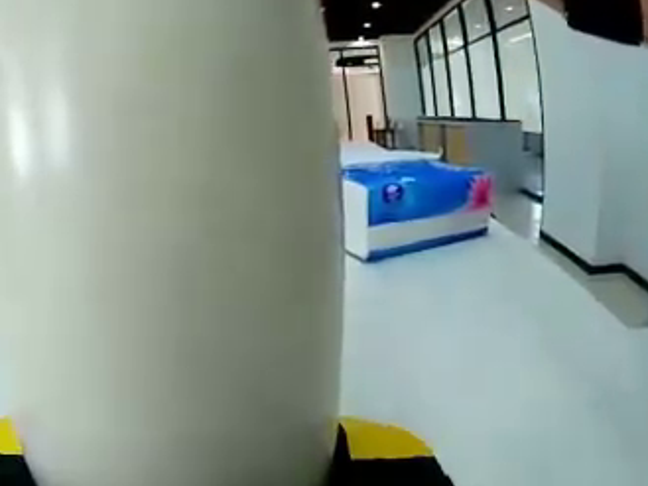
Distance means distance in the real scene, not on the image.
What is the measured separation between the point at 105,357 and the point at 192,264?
18 mm

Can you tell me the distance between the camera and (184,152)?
47mm

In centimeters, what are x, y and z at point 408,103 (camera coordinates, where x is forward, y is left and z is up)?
(544.1, -123.9, 186.0)

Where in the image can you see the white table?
(520, 368)

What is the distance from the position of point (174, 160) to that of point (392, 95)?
5.77 metres

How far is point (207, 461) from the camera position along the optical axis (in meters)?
0.06

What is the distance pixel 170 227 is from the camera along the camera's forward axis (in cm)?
4.8

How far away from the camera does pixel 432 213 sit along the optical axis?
1.074ft

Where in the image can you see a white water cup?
(146, 172)

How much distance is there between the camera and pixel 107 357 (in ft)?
0.16

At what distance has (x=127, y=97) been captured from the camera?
4.3 centimetres

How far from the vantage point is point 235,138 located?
5.0 cm

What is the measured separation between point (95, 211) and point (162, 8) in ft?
0.09

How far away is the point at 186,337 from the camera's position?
0.171 feet

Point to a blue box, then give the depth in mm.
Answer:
[410, 201], 316 mm

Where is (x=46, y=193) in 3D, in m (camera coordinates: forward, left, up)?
(0.044, 0.034, 0.006)
